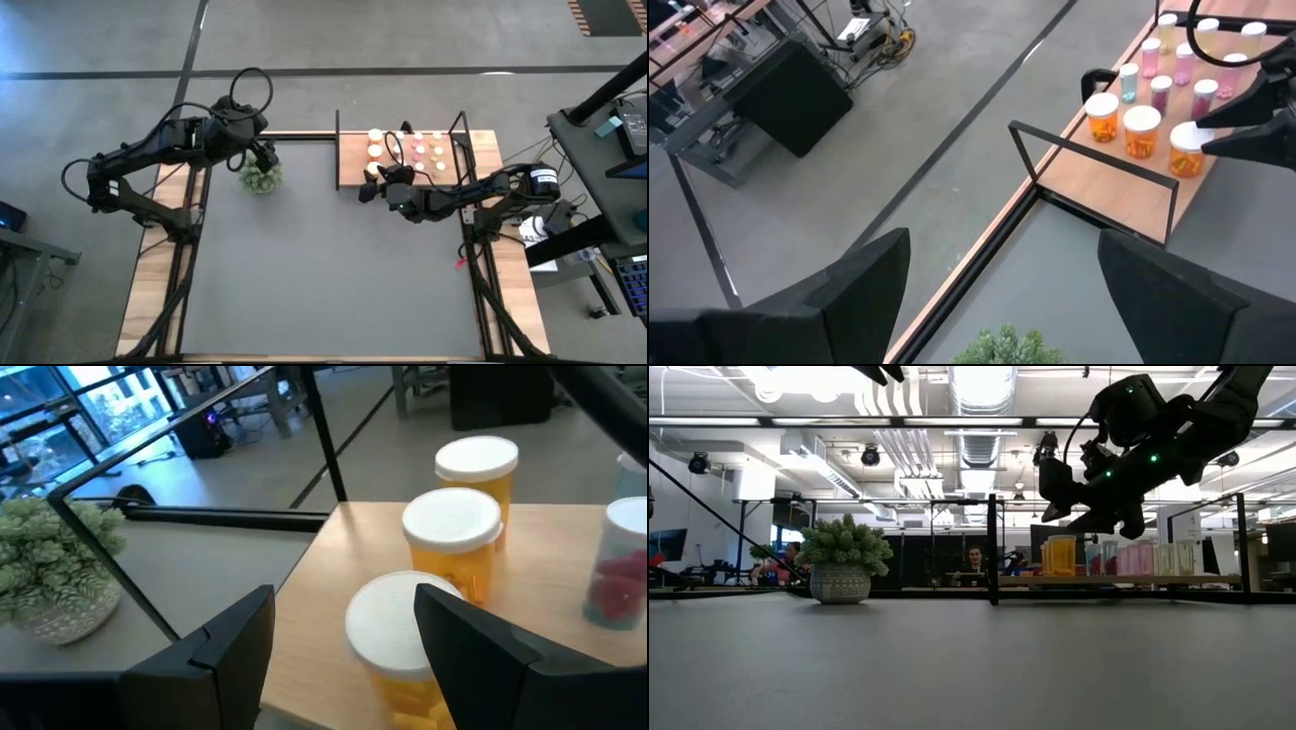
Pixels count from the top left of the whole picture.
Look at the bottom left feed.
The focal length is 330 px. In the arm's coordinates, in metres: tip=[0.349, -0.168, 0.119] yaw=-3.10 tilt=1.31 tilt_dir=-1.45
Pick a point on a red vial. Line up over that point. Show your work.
Red vial: pixel (618, 568)
Going straight down, the gripper lands at: (363, 634)
Gap right in the image ≈ 0.111 m
Gap up in the image ≈ 0.032 m
Image right, in the arm's axes = (cos(yaw), sin(yaw)) = (cos(-3.10), sin(-3.10)) = (-0.999, -0.042)
Image up, in the arm's axes = (-sin(yaw), cos(yaw)) = (0.042, -0.999)
Move = gap right × image right + gap up × image up = 0.111 × (-0.999, -0.042) + 0.032 × (0.042, -0.999) = (-0.110, -0.037) m
New position = tip + move = (0.349, -0.168) + (-0.110, -0.037) = (0.239, -0.205) m
Length of the move = √((-0.110)² + (-0.037)²) = 0.116 m
Lined up before the move (within 0.02 m)? 0.116 ≥ 0.02, so no
